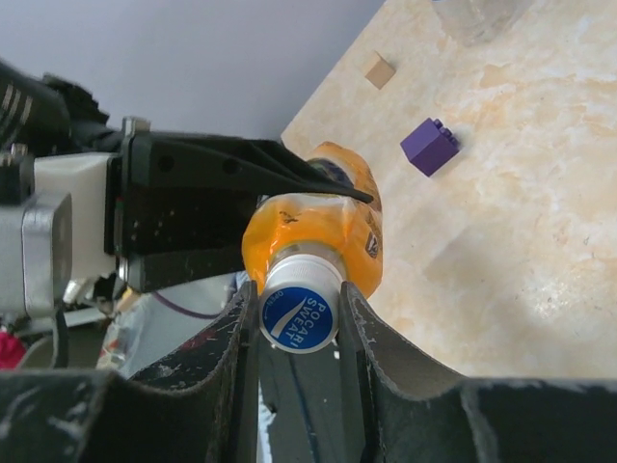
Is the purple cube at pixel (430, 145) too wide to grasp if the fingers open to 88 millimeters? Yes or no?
no
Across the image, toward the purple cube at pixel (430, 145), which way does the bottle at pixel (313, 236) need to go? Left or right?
right
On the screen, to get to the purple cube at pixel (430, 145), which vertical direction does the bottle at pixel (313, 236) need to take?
up
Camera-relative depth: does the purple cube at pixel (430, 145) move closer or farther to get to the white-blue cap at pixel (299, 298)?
closer
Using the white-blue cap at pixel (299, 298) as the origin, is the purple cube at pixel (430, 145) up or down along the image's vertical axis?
up
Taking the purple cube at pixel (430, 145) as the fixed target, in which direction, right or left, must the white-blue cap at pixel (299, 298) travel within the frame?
right
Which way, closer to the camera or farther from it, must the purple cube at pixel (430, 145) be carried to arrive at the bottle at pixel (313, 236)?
closer
